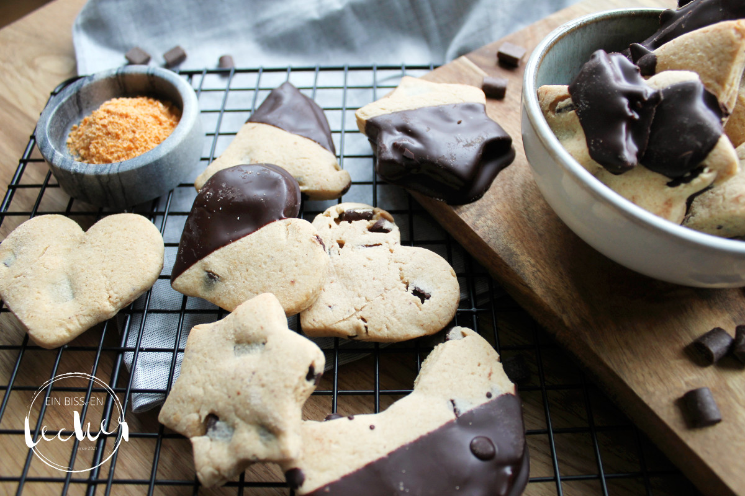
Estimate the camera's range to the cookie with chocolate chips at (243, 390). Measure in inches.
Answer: about 8.5 in
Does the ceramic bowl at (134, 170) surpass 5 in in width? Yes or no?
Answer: no
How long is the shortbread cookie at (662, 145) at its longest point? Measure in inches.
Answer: about 2.5 in
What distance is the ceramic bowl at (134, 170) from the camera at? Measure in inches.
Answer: about 10.9 in
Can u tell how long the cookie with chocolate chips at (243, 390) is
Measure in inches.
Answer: about 2.5 in
